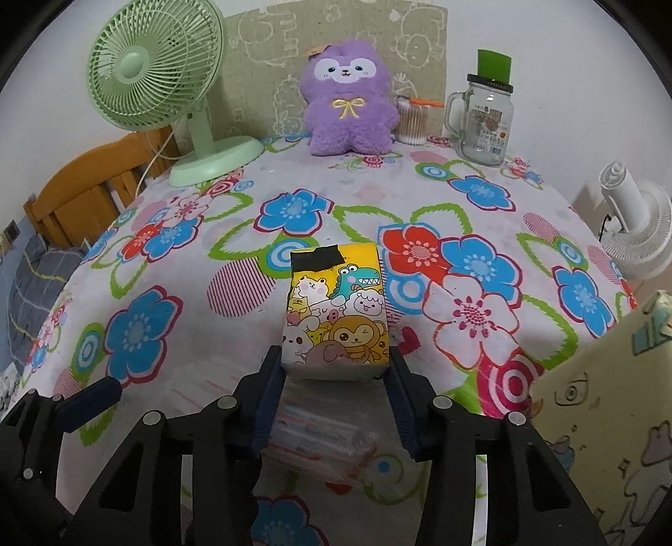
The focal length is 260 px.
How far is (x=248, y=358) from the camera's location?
5.54 inches

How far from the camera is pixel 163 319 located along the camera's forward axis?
16.2 cm

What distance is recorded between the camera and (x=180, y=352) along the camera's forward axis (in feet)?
0.472

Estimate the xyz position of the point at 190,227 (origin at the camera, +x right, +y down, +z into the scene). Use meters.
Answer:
(-0.153, -0.065, 0.241)

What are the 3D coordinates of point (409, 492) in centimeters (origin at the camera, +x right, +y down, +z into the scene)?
(3.5, 9.4, 8.8)

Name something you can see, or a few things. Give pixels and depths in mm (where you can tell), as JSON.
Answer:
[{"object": "green desk fan", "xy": [156, 72]}, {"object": "glass jar mug", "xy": [483, 122]}, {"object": "floral tablecloth", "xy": [177, 261], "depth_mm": 205}, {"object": "cartoon tissue pack", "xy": [336, 313], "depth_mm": 120}, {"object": "purple plush toy", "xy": [349, 101], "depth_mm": 283}]

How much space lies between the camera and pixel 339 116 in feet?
0.961

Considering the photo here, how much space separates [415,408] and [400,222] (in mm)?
172

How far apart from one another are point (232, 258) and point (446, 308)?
0.164 metres

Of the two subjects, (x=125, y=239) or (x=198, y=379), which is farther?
(x=125, y=239)

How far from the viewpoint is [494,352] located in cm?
13.0

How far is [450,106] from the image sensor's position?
29.2 cm

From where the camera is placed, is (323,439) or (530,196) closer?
(323,439)

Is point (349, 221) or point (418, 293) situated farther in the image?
point (349, 221)

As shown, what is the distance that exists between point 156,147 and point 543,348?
666mm

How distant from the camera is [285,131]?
1.410 ft

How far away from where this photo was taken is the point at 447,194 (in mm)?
248

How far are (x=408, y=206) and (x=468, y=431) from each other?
212 millimetres
